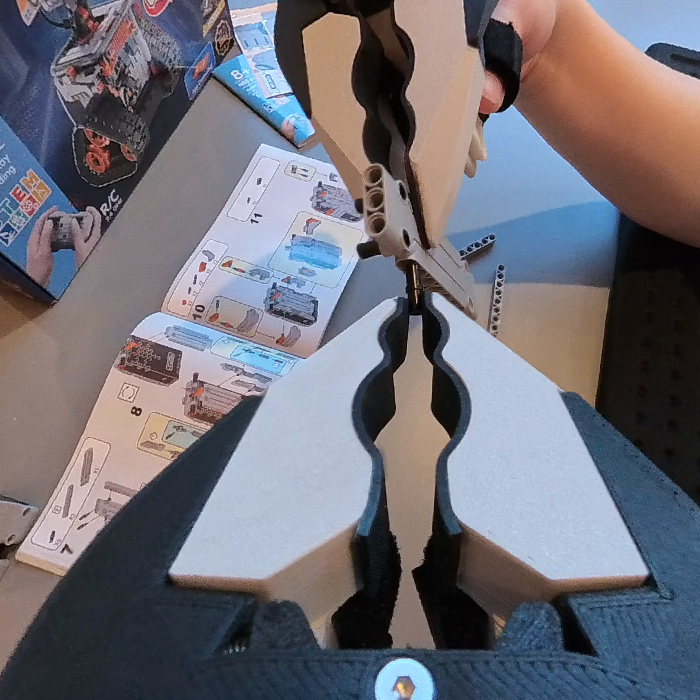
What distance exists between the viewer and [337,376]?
0.102m

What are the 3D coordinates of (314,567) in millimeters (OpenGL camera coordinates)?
(-4, -29, -68)

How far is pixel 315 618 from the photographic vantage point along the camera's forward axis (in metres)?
0.074

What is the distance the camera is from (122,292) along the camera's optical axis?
41.6cm

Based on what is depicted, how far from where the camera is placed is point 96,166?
401 millimetres

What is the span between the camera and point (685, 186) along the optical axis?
0.317 meters

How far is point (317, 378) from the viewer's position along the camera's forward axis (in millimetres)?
102

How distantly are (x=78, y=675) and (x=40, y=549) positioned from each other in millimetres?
338

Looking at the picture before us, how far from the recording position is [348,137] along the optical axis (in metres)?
0.170

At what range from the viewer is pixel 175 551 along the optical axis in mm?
72

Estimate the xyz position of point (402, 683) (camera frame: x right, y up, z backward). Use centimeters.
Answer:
(0.6, -3.5, -5.2)

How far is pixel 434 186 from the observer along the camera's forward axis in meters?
0.155

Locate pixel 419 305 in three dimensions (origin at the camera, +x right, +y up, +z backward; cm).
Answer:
(2.2, 1.3, -14.4)
